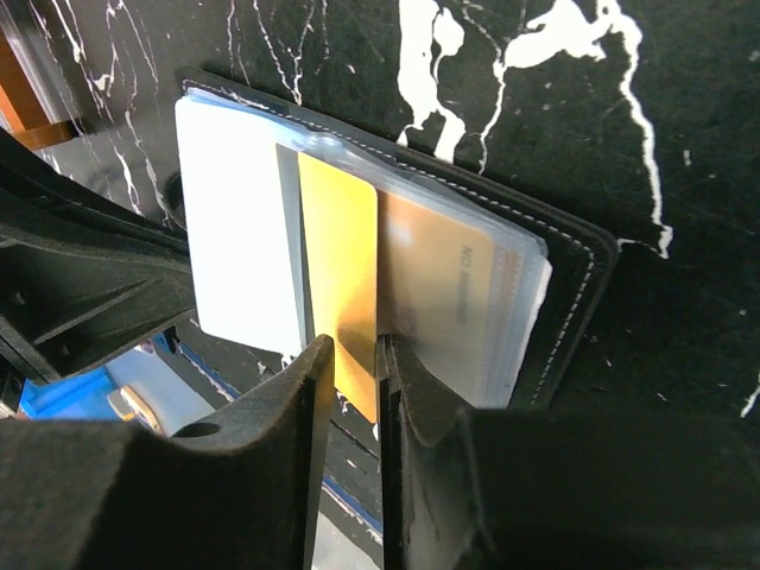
**How far from the camera would you say the card holder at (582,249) is?**
10.2 centimetres

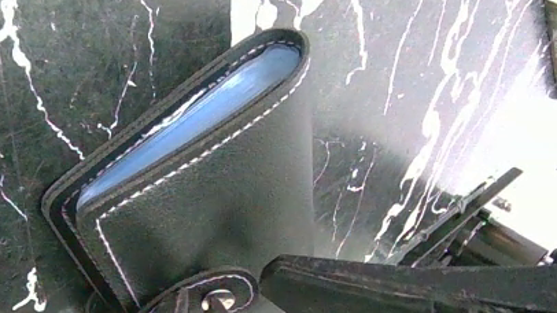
**How far from the camera would you say the card holder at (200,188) is?**
12.7 centimetres

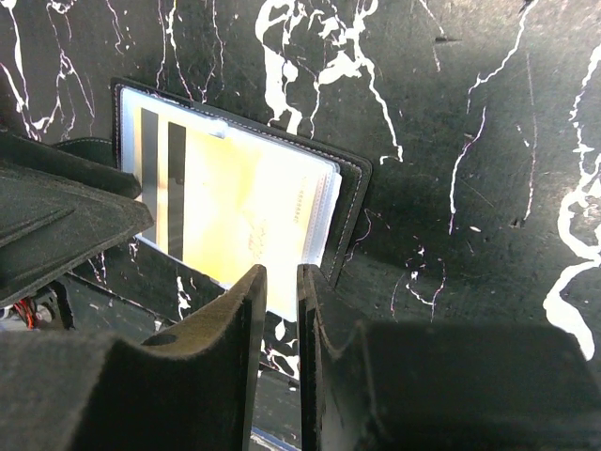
**How far from the camera would you say the black card holder at (355,168) is?**
16.9 centimetres

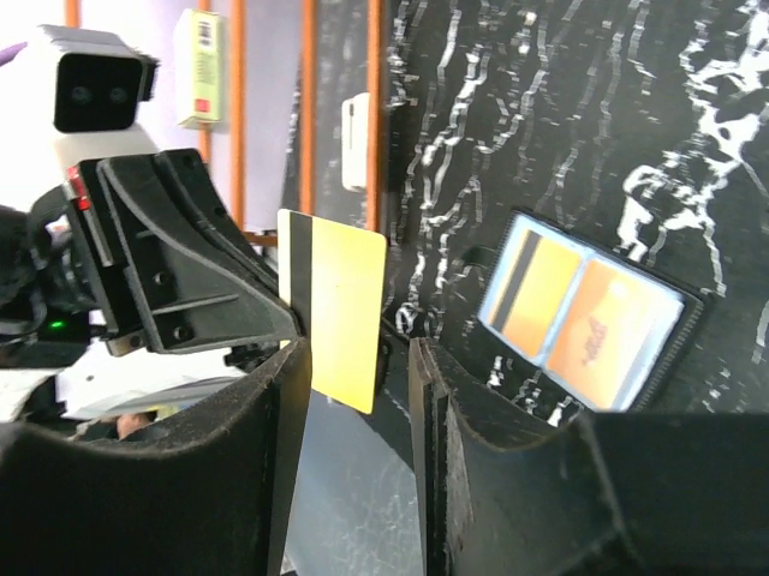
**How far from the camera would you say the card holder at (604,324) is?**
30.5 centimetres

